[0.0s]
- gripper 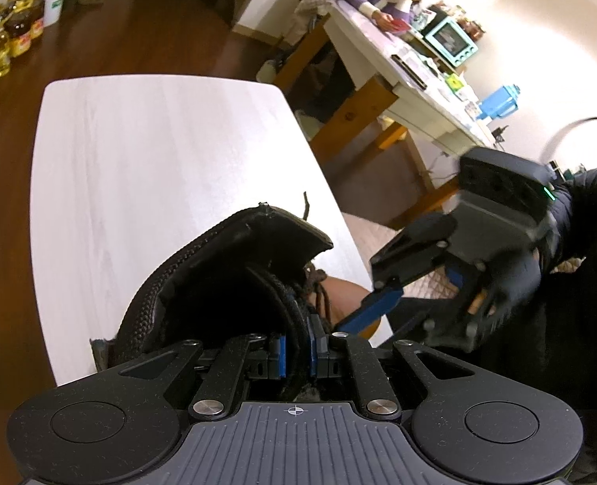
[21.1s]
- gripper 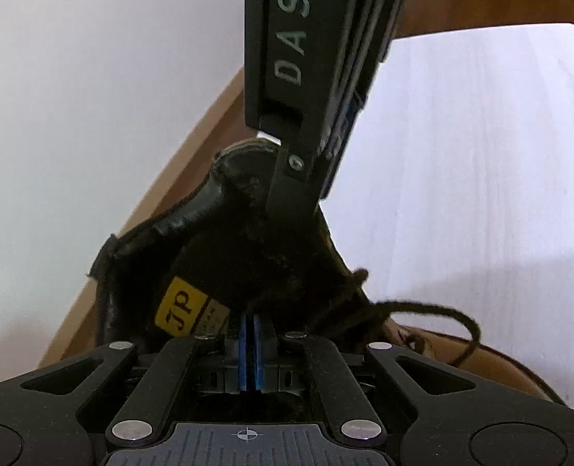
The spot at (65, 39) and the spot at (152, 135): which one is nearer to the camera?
the spot at (65, 39)
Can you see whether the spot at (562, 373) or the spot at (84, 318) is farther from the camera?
the spot at (84, 318)
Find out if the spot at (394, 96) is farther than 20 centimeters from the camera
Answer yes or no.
yes
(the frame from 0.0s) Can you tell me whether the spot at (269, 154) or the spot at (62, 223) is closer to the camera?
the spot at (62, 223)
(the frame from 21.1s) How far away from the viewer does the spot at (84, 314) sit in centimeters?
about 145.6 centimeters
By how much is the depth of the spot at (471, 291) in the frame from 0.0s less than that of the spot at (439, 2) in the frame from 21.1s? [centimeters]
133.2 centimeters
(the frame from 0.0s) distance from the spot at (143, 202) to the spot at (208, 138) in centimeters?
about 12.2 centimeters
